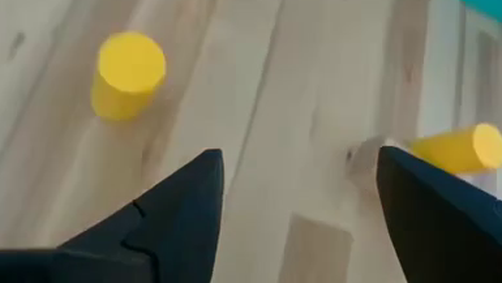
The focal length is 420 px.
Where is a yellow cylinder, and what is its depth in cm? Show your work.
Location: (131, 72)
Edges: (96, 70), (162, 83)
Span in the image = sqrt((162 - 96)^2 + (83 - 70)^2) = 67 px
Real span: about 2.8 cm
Depth = focal length * real span / span in the image = 420 * 2.8 / 67 = 17.6 cm
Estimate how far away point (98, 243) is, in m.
0.061
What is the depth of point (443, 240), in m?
0.074
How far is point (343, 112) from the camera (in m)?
0.302
